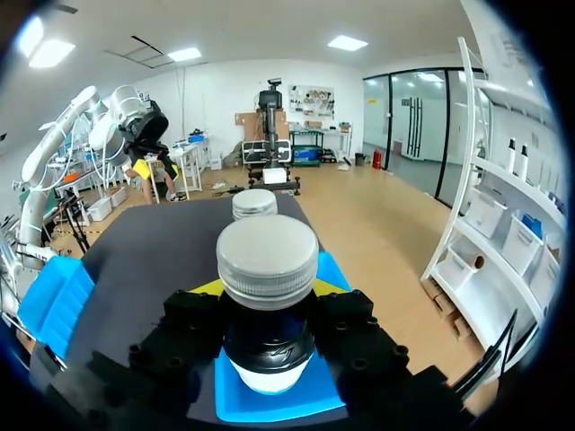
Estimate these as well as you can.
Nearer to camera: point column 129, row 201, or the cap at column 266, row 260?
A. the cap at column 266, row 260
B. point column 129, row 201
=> A
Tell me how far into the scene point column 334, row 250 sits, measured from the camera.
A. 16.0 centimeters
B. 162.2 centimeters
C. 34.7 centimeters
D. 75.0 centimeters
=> B
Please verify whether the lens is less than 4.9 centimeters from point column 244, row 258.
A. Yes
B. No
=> B
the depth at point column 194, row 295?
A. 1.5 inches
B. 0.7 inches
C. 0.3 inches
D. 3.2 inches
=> D
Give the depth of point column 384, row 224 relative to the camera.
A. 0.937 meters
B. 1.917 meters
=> B
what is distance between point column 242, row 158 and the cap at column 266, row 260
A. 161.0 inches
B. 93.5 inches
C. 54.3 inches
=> A
